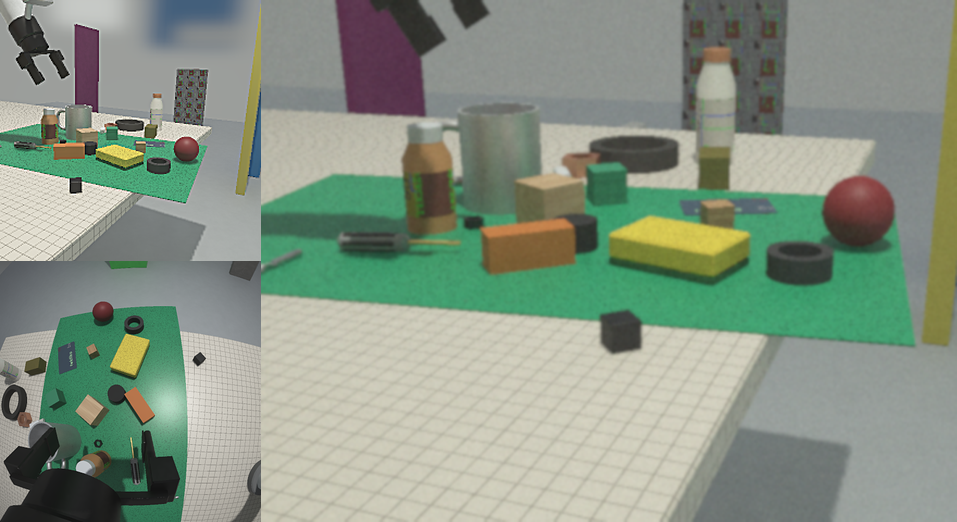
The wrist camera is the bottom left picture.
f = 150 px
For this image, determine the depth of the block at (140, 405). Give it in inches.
Roughly 11.5 in.
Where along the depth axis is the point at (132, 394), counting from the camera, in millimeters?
Roughly 298 mm.
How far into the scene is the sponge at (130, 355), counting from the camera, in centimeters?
Roughly 32.4 cm.
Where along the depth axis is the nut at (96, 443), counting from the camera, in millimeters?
Roughly 309 mm.
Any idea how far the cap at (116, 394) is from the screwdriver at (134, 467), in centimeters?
Roughly 15.3 cm.
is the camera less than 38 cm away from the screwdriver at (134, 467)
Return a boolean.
True
